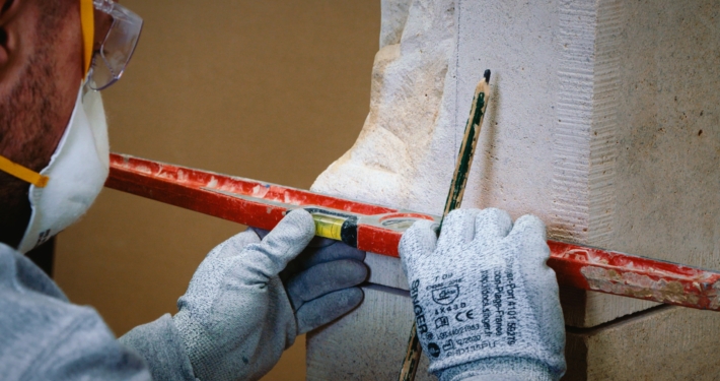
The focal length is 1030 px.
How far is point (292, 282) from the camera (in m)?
0.88
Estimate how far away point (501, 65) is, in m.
0.79
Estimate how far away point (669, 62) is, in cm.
77.3
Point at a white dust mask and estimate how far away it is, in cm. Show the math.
Pixel: (70, 172)
Opposite edges: (27, 251), (98, 92)
Size in the image = sqrt((98 - 27)**2 + (251 - 92)**2) = 174 px
True size ~ 13.0 cm
Depth = focal length * true size / size in the image = 1030 * 13.0 / 174 = 77.0 cm
